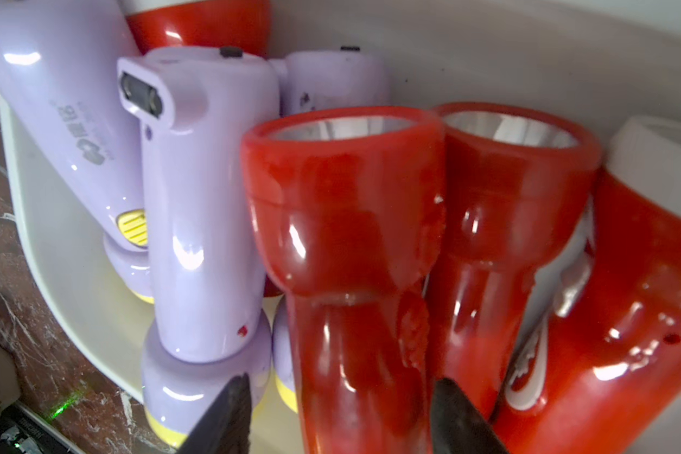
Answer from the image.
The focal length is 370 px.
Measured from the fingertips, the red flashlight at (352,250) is 46 millimeters away.
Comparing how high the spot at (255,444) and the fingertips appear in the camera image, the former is lower.
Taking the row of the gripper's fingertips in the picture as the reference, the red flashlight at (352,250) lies above it.
